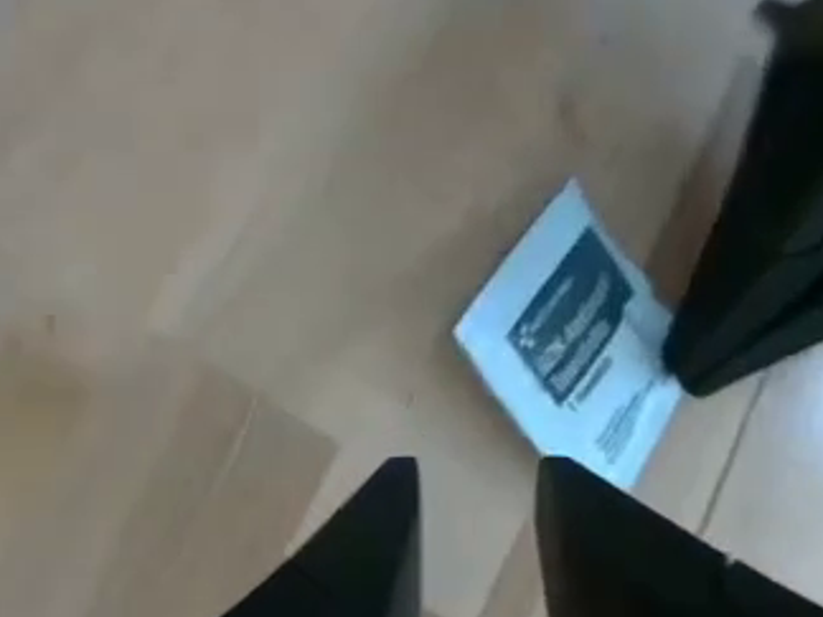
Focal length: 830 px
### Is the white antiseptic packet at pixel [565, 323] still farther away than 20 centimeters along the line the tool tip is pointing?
No

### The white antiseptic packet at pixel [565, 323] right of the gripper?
Yes

